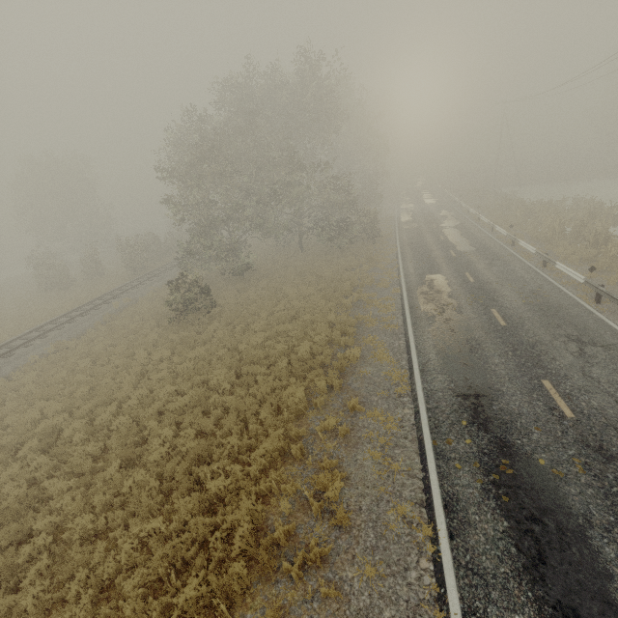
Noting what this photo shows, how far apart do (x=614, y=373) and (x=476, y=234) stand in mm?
19339

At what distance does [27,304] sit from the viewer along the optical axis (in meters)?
29.4

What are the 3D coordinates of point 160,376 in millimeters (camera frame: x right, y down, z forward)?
(-6457, 2924, 13461)

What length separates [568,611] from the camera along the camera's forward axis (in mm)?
4859

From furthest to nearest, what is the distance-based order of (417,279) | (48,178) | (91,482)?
1. (48,178)
2. (417,279)
3. (91,482)

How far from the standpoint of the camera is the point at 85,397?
13.0 meters

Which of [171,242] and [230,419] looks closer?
[230,419]

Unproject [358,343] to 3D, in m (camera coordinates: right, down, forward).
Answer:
(2.19, 1.51, 13.62)

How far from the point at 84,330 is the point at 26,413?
8.85 m

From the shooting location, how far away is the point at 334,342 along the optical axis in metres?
13.7

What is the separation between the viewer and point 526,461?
7.19 m

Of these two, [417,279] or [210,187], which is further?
[210,187]

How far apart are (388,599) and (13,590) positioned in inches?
320

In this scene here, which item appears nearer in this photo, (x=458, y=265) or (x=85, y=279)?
(x=458, y=265)

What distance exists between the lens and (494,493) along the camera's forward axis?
668 centimetres

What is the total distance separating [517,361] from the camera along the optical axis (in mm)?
10391

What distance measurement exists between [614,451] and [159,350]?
1742 cm

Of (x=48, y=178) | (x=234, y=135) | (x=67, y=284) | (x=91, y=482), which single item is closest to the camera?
(x=91, y=482)

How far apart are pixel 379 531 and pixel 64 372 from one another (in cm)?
1592
